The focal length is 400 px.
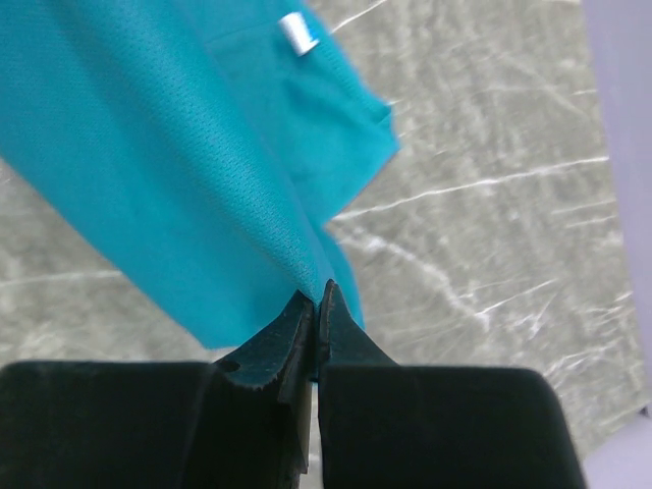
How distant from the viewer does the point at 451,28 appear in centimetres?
31.0

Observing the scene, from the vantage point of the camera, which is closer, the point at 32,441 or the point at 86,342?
the point at 32,441

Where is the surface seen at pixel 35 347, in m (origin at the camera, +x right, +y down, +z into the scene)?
(-0.179, 0.063, 0.238)

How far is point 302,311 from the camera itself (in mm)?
113

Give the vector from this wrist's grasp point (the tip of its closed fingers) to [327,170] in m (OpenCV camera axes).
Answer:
(0.001, -0.070, 0.138)

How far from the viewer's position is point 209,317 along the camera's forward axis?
251mm

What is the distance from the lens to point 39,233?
0.23 metres

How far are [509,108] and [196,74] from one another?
0.994 feet

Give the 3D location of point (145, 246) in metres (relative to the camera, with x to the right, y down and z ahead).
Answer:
(-0.110, 0.002, 0.232)

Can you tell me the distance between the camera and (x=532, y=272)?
38.4cm

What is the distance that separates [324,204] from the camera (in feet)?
0.96

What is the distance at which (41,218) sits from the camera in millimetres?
229

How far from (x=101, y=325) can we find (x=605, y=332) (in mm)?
490

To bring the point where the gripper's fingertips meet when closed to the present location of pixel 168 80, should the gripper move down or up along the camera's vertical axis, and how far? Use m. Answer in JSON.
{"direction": "up", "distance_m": 0.065}

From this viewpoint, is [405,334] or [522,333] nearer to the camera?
[405,334]

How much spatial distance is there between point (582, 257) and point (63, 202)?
0.45 m

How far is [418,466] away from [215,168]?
4.37 inches

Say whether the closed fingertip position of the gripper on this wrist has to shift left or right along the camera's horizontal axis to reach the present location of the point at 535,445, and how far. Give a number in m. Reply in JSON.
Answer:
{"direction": "right", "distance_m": 0.020}

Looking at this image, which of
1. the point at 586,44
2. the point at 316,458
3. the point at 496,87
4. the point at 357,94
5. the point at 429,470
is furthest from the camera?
the point at 586,44

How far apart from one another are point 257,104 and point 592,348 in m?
0.43

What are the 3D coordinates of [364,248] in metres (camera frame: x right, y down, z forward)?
(0.023, 0.004, 0.311)

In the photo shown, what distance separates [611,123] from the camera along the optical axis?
385 millimetres

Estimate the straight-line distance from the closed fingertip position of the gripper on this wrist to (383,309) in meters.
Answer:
0.19

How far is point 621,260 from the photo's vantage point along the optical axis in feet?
1.42

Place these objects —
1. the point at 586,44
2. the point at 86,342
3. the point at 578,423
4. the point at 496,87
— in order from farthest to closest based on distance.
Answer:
the point at 578,423
the point at 586,44
the point at 496,87
the point at 86,342

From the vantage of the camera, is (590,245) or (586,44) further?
(590,245)

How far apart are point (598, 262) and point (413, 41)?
0.30m
